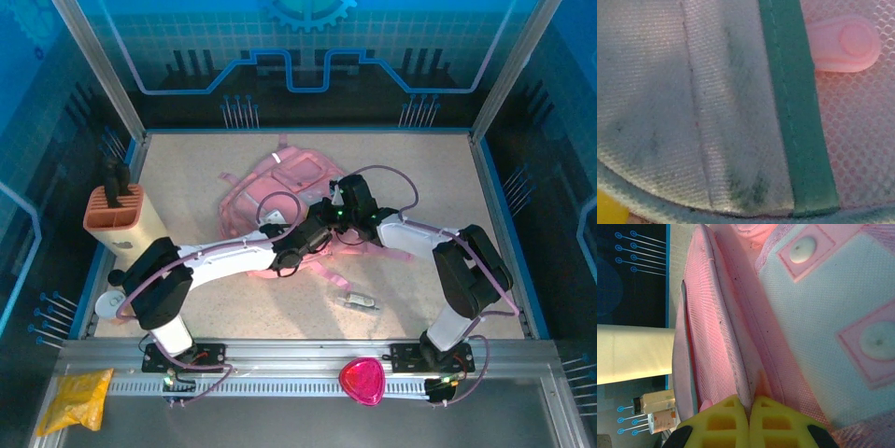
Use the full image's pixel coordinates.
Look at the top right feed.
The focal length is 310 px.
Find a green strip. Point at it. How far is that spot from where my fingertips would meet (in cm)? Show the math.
Where the fingertips would meet: pixel (776, 194), depth ≈ 9.3 cm
Green strip: pixel (784, 49), depth ≈ 8.5 cm
Ahead = object depth - fingertip depth = 8.5 - 9.3 = -0.8 cm
Right of the fingertips ≈ 0.2 cm
Down from the fingertips ≈ -4.3 cm
Total distance = √(ahead² + right² + down²) = √((-0.8)² + 0.2² + (-4.3)²) = 4.4 cm
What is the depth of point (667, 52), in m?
0.088
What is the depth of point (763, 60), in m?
0.085
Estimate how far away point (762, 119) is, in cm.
8.4
